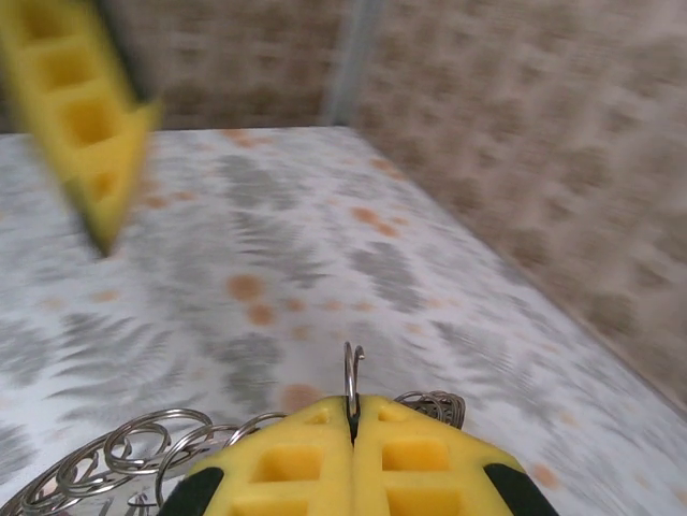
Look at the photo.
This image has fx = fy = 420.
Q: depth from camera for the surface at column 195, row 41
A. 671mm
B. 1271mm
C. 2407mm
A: A.
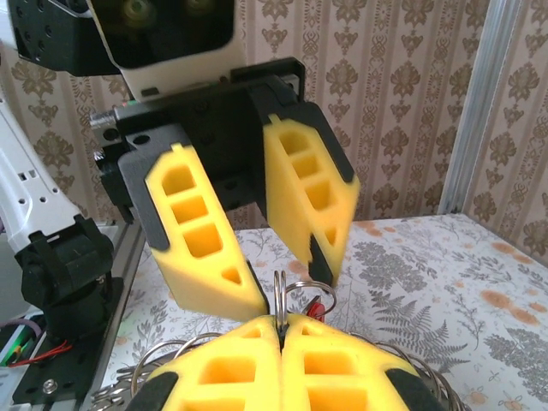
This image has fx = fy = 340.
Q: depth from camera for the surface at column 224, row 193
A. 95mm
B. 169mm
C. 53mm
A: B.
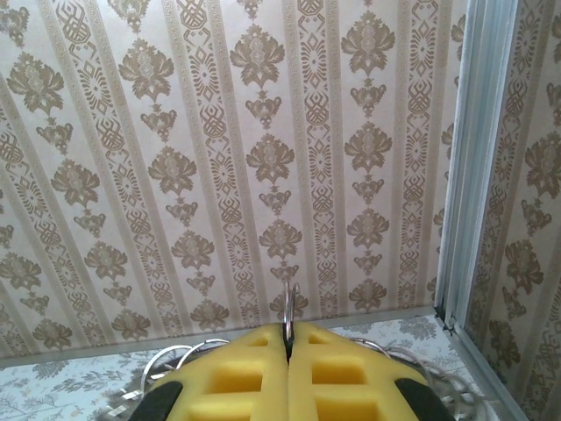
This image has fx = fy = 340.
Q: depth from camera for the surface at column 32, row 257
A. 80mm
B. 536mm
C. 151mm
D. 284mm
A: B.
